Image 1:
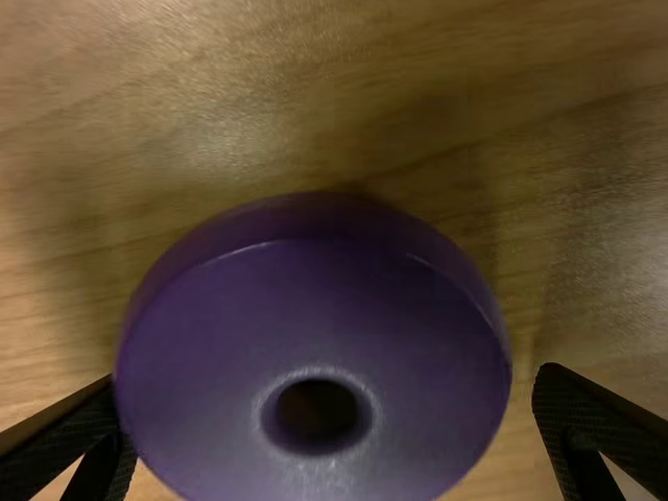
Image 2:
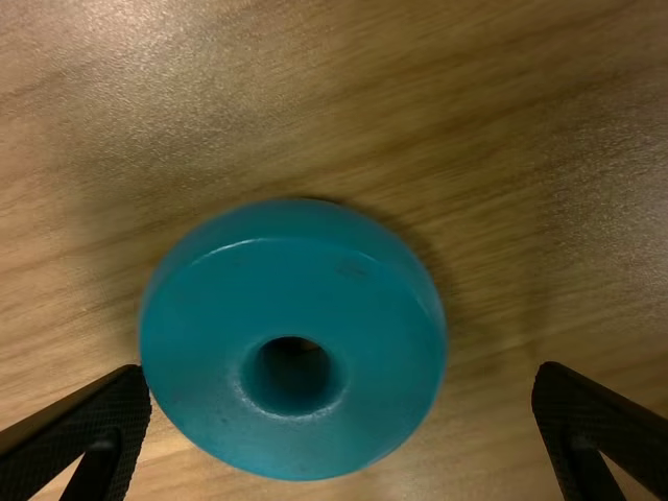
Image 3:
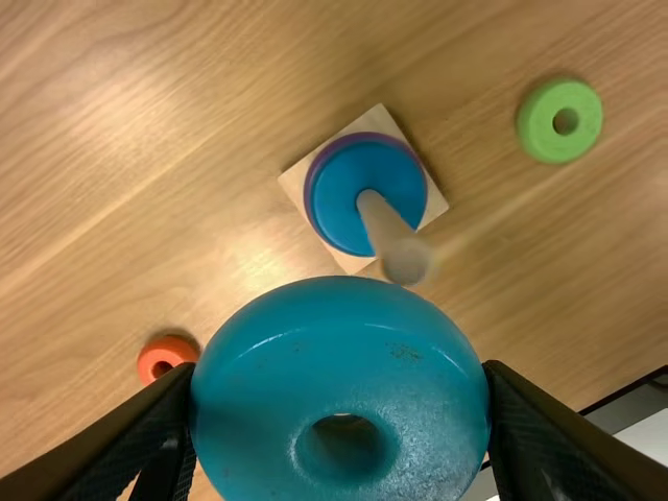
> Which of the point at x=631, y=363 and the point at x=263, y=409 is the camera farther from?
point at x=631, y=363
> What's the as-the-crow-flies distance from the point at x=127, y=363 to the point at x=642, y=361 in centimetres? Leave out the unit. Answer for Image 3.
41.3
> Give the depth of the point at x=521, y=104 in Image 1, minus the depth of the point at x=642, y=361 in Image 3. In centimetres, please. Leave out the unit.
-25.7
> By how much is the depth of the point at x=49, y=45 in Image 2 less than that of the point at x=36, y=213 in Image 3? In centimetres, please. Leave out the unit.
21.6
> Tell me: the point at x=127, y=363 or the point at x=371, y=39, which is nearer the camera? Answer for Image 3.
point at x=371, y=39
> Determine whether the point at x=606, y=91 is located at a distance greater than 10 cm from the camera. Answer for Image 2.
Nope.
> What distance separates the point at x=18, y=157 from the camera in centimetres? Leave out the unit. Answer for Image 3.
27.8
